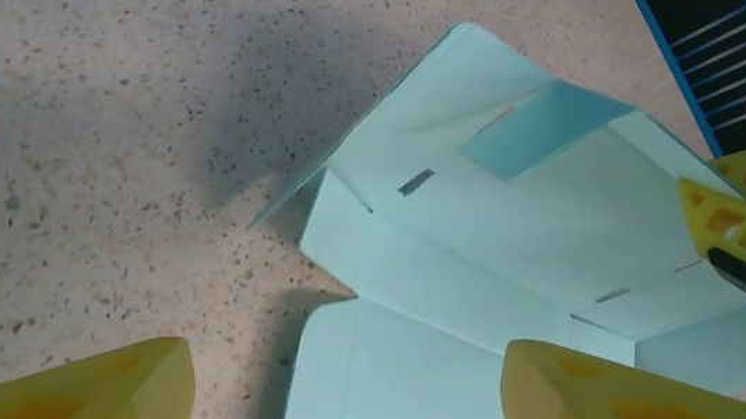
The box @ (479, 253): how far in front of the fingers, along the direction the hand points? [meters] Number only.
0.158
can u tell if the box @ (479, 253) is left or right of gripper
right
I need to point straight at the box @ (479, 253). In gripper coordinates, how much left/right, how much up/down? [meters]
right 0.067; down 0.091
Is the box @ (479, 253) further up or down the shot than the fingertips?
up
